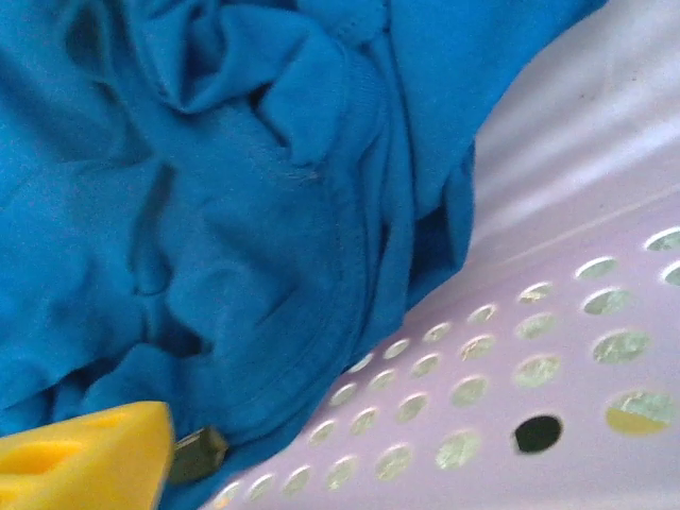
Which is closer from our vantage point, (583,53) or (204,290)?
(583,53)

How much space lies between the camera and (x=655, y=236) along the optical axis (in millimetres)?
104

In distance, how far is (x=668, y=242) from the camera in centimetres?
10.1

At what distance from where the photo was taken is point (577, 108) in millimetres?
105

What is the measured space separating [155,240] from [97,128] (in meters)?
0.039

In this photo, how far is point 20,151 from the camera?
0.138 metres

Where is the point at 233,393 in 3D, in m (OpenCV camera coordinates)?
(-0.033, 0.045, 0.136)

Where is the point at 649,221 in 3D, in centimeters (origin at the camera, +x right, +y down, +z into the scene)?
(8.1, -0.9, 10.6)

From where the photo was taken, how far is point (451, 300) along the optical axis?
5.49 inches

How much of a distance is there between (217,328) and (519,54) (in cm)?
11.5

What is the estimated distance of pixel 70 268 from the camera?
0.152 m

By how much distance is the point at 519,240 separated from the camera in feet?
0.404

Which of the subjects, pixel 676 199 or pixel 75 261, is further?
pixel 75 261

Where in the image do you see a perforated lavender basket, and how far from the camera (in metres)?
[574,255], 0.117 metres

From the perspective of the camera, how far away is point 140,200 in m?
0.132

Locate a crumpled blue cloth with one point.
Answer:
[213,213]

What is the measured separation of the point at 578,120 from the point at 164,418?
12.3 centimetres

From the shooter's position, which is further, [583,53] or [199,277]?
[199,277]
